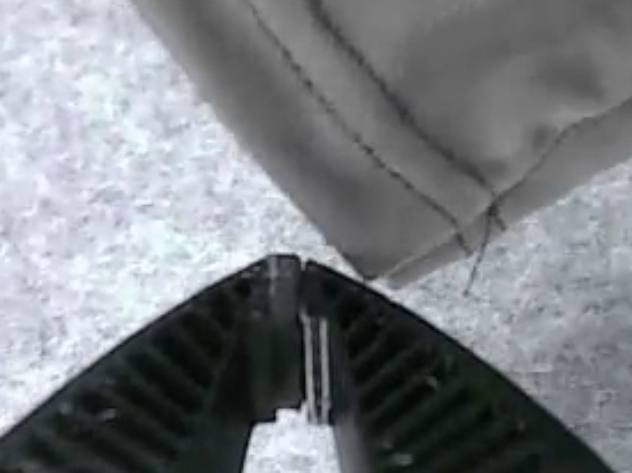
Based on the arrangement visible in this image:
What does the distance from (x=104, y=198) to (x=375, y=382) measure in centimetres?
6.6

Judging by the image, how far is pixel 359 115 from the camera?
0.148 metres

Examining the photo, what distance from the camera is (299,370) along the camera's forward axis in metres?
0.125

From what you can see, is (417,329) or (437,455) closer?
(437,455)

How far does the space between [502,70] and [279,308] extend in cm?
4.7

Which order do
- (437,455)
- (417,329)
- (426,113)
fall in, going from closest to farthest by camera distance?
(437,455)
(417,329)
(426,113)

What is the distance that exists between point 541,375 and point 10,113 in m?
0.098

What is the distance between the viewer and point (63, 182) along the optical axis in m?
0.156

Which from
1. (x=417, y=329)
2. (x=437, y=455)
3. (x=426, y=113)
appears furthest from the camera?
(x=426, y=113)

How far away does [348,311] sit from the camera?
0.123 m

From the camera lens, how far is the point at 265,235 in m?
0.163

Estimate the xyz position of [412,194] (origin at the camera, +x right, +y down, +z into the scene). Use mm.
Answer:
(14, -6, 154)

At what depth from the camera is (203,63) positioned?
0.141m

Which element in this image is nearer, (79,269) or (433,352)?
(433,352)

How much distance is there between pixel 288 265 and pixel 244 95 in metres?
0.027

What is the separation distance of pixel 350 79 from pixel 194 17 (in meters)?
0.023

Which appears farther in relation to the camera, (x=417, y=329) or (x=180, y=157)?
(x=180, y=157)

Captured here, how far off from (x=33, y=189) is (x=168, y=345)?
0.170 feet

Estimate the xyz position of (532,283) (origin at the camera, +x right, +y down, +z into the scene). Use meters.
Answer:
(0.035, 0.008, 0.170)

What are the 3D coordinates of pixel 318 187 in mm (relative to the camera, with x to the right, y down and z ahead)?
(0, -7, 154)

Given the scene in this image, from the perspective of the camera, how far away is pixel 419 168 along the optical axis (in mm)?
152

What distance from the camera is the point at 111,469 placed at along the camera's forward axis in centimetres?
9.4

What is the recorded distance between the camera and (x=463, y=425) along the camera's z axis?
0.100m
